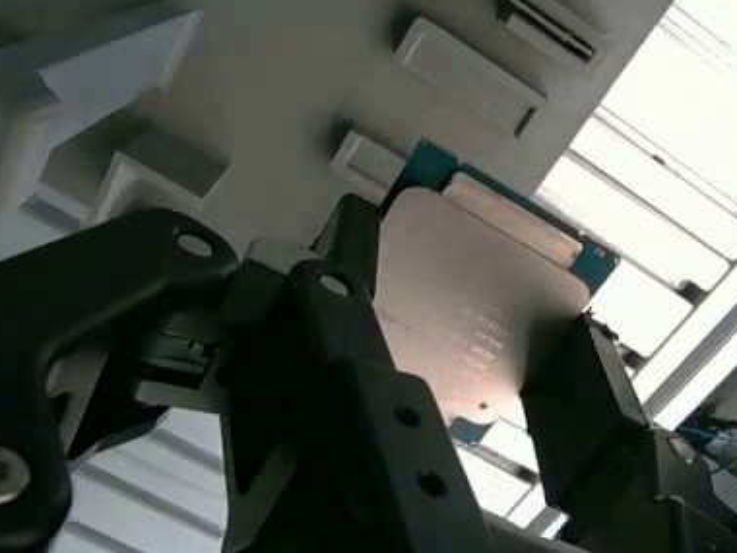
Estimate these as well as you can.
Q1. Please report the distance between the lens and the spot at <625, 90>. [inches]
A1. 11.5 in

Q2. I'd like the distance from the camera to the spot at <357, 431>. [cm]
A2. 8.0 cm

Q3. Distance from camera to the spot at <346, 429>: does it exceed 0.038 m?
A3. yes

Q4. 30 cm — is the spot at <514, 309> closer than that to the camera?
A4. yes

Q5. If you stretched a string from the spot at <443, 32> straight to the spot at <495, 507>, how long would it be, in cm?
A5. 23.1 cm

